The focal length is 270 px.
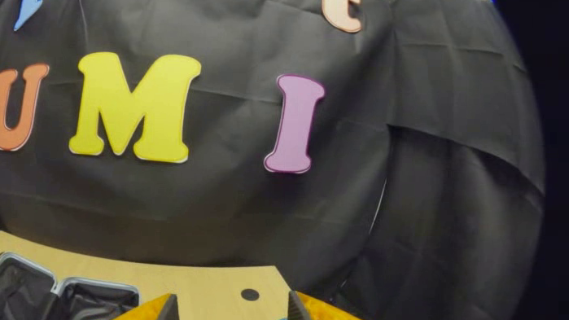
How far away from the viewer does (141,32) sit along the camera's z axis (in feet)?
1.905

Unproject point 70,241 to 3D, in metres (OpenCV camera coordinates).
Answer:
(-0.638, 0.258, 0.578)

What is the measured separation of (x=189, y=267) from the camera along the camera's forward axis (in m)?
0.742

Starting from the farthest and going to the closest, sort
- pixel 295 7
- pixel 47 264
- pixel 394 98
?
pixel 394 98
pixel 295 7
pixel 47 264

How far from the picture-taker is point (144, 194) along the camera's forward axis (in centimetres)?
63.4

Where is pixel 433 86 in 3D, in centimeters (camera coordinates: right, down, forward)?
(55.4, -32.0, 83.9)

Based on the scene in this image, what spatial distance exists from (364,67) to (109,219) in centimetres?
98.8

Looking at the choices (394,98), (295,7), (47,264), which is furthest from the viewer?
(394,98)

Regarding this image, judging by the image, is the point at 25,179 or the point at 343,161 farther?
the point at 343,161

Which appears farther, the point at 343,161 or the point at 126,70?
the point at 343,161

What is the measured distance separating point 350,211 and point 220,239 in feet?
1.574

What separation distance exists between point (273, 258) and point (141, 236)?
17.45 inches

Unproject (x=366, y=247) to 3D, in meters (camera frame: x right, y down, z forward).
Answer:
(0.354, 0.388, 1.016)

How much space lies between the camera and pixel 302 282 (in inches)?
36.80

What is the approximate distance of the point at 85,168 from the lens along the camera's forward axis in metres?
0.571

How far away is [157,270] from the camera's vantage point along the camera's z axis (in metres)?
0.673

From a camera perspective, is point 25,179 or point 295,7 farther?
point 295,7

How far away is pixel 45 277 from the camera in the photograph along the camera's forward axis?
0.373m

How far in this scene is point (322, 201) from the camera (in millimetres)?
904

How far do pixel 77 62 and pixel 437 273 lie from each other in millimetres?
1344

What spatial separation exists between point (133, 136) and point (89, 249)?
0.424 meters

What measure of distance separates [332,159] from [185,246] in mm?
564

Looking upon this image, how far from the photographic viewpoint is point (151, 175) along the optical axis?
2.089ft
